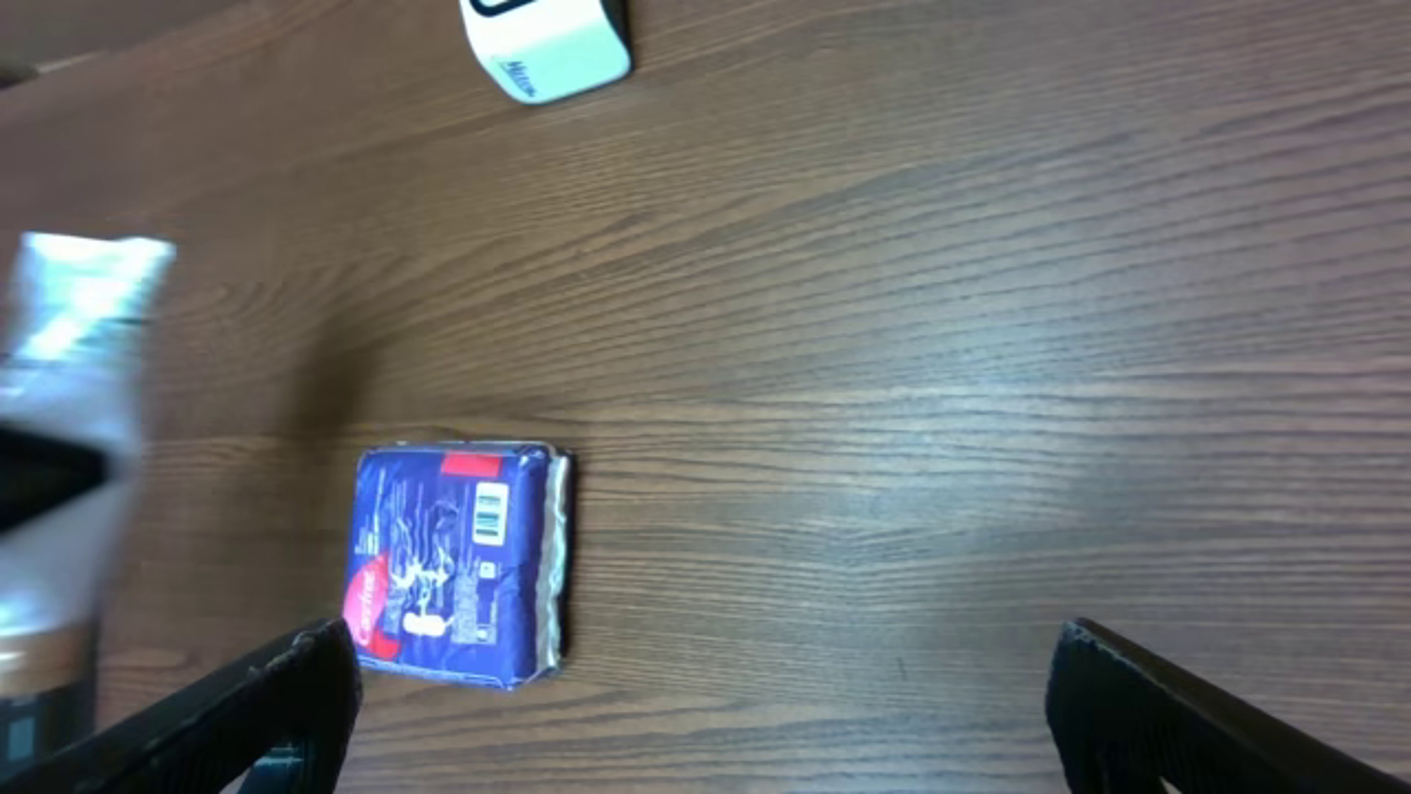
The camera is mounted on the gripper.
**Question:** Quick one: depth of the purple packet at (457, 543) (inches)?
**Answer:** 15.6 in

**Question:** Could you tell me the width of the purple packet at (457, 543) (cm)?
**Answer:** 13.2 cm

